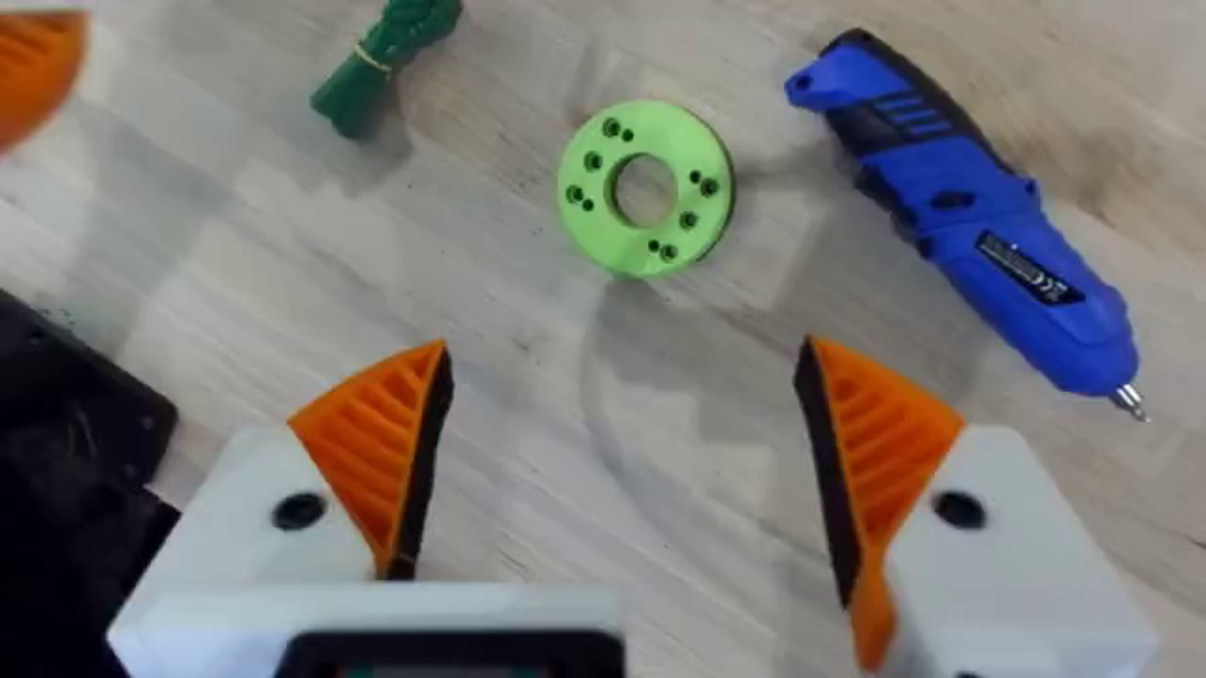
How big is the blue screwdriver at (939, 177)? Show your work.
Real size ≈ 20.0 cm
Edges: (820, 55), (1133, 377)
Size in pixels = √((1133 − 820)² + (377 − 55)²) = 449 px
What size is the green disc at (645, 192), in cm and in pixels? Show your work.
Real size ≈ 8.7 cm
Edges: (645, 100), (645, 275)
Size in pixels = 275 − 100 = 175 px
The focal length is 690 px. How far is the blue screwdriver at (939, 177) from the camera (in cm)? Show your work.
Depth = focal length × real size / size in pixels = 690 × 20.0 / 449 = 30.7 cm
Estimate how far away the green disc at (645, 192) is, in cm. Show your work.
Depth = focal length × real size / size in pixels = 690 × 8.7 / 175 = 34.3 cm
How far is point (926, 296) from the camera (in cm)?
35.1
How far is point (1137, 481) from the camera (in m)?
0.35
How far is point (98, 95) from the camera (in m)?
0.42
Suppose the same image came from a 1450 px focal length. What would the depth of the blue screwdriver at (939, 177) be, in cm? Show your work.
Depth = focal length × real size / size in pixels = 1450 × 20.0 / 449 = 64.6 cm
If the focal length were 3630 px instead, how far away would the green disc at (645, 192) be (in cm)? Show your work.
Depth = focal length × real size / size in pixels = 3630 × 8.7 / 175 = 180.5 cm
